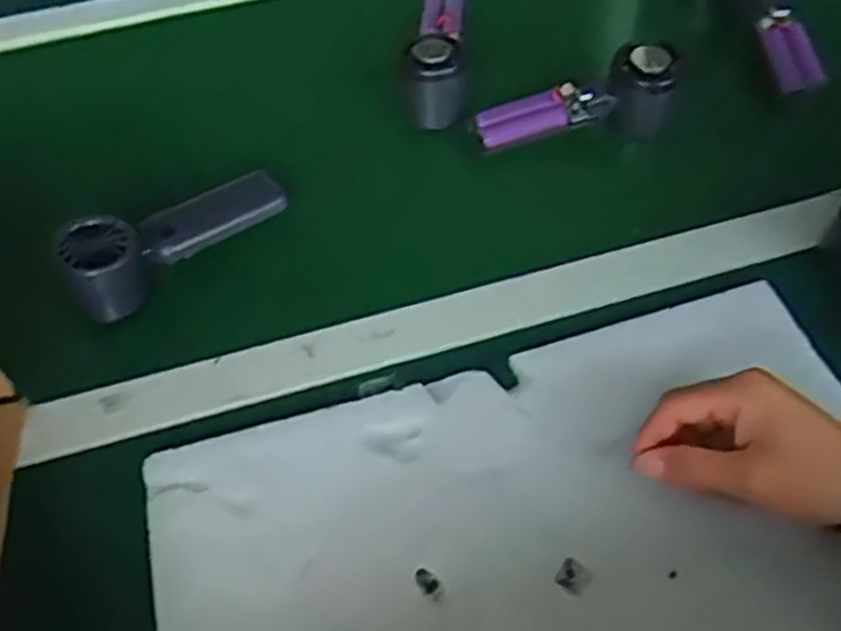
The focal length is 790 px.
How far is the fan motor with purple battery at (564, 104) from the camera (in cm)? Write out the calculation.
Edges: (476, 114), (672, 98)
Real size ≈ 15.3 cm
Apparent size = √((672 − 476)² + (114 − 98)²) = 197 px
Depth = focal length × real size / apparent size = 790 × 15.3 / 197 = 61.4 cm
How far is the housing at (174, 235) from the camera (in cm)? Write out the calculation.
Edges: (69, 285), (277, 182)
Real size ≈ 15.8 cm
Apparent size = √((277 − 69)² + (285 − 182)²) = 232 px
Depth = focal length × real size / apparent size = 790 × 15.8 / 232 = 53.8 cm
